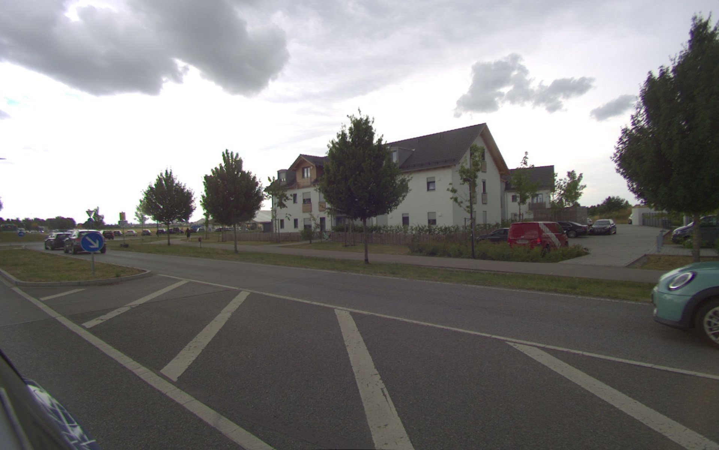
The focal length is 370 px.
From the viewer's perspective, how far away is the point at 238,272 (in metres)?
12.8

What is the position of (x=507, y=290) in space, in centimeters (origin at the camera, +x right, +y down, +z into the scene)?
(349, 147, 848)

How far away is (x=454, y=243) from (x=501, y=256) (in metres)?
4.60

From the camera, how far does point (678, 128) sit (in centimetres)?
890

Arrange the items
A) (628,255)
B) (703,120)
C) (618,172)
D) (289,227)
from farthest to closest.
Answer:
(289,227) → (628,255) → (618,172) → (703,120)

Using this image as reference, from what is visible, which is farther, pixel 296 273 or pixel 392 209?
pixel 392 209

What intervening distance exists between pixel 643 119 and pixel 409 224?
22.6m

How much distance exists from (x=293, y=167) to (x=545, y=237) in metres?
30.0

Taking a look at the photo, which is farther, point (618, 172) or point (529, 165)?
point (529, 165)

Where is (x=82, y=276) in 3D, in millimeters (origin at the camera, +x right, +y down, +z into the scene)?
(-8479, 1597, 11680)

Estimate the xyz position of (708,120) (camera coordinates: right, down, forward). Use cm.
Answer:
(813, -230, 857)

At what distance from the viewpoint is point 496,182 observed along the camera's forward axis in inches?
1460

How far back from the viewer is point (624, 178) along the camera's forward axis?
1178 centimetres

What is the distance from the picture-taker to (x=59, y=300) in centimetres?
802

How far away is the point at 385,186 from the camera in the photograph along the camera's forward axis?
1631cm

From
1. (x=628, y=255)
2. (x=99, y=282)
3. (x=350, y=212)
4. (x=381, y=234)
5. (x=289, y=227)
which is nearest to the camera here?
(x=99, y=282)

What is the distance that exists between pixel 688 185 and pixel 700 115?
183 centimetres

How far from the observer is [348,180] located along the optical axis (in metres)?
16.9

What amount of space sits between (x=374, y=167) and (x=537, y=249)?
28.5 feet

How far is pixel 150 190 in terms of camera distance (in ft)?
108

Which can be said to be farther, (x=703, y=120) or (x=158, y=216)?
(x=158, y=216)

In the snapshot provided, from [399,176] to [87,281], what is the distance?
12757 mm

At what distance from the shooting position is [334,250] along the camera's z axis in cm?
2714
